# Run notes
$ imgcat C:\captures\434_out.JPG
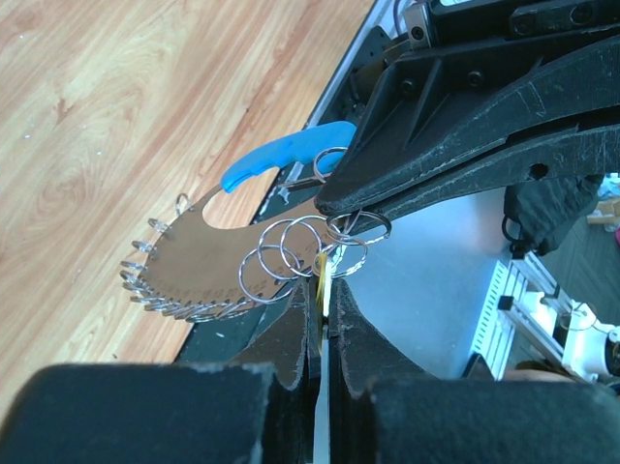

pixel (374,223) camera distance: 16 centimetres
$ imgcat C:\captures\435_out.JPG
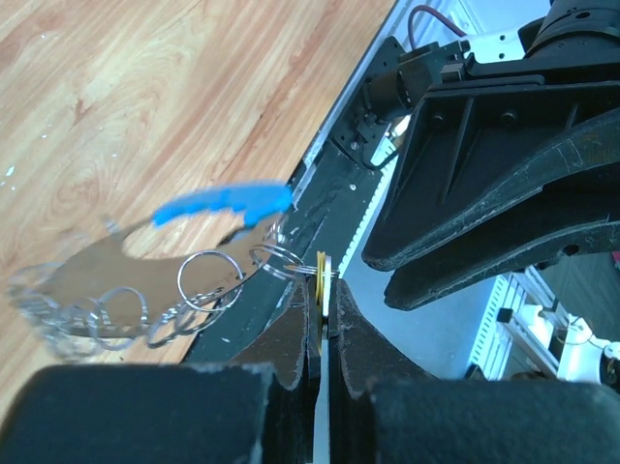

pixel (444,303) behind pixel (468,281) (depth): 50 centimetres
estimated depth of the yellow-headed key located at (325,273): 14 centimetres
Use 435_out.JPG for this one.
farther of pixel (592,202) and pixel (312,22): Pixel (312,22)
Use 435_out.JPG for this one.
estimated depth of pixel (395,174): 18 centimetres
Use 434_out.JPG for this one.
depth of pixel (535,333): 82 centimetres
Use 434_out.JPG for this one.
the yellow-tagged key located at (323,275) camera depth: 13 centimetres
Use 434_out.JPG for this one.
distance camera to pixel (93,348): 38 centimetres
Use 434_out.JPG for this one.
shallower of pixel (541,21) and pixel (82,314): Pixel (541,21)
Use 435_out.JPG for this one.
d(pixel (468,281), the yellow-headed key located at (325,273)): 7 centimetres
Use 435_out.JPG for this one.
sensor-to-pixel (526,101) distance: 16 centimetres
